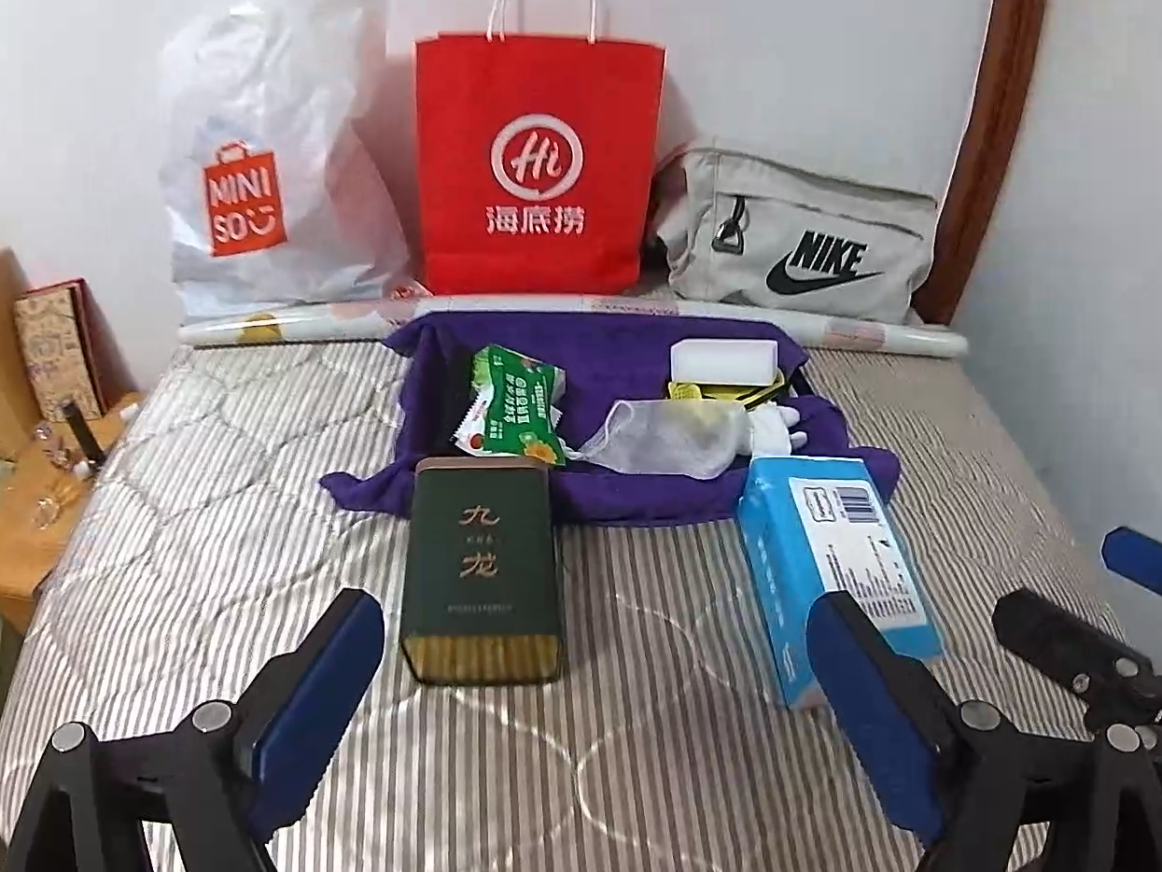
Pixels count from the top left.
Query: Which of the green snack packet @ (515, 398) or the paper roll would a right-to-left scan of the image pass over first?
Result: The green snack packet
Query: After rotating the image a quarter turn to the right, would the white sponge block @ (735, 361) sit above or below the paper roll?
Result: Below
Query: In image pixel coordinates, with x growing rightward, does the green snack packet @ (515, 398) have a larger x value than the white glove?
Result: No
Query: Which direction of camera yaw, right or left, would take the blue tissue pack farther from the middle of the image?
Result: Left
Query: Scanning this image left to right, as in English, would you reach the white plastic bag @ (269, 163) after or before the centre?
Result: Before
